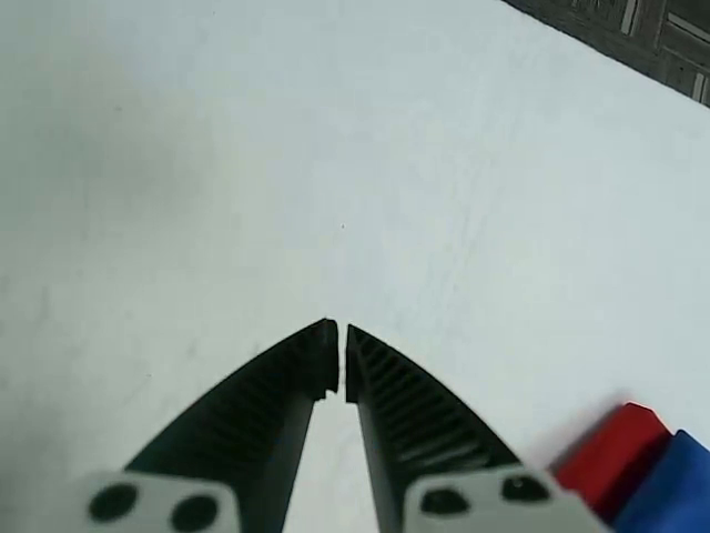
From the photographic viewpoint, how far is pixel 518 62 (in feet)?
0.942

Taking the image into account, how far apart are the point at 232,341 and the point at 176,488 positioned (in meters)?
0.168

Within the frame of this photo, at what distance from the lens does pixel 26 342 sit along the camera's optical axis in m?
0.220

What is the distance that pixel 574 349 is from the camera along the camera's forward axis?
0.278m

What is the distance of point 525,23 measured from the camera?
0.953 feet

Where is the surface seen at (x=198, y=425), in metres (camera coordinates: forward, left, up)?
(0.093, 0.031, -0.030)

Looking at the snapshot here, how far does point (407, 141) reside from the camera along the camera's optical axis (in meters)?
0.268

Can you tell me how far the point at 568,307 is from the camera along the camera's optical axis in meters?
0.280

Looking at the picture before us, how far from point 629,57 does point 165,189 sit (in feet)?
3.813

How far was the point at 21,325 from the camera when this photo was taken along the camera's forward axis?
0.723ft

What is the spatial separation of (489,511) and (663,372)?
267 millimetres

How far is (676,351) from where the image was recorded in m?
0.292

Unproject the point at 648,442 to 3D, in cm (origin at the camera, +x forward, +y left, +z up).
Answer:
(25.9, -14.5, -9.0)

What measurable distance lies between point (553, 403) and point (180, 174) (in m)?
0.226

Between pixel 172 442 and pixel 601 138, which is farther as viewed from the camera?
pixel 601 138

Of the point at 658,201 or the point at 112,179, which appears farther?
the point at 658,201

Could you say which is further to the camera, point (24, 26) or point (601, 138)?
point (601, 138)

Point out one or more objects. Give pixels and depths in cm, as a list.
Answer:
- red shirt (610, 450): 25.7 cm
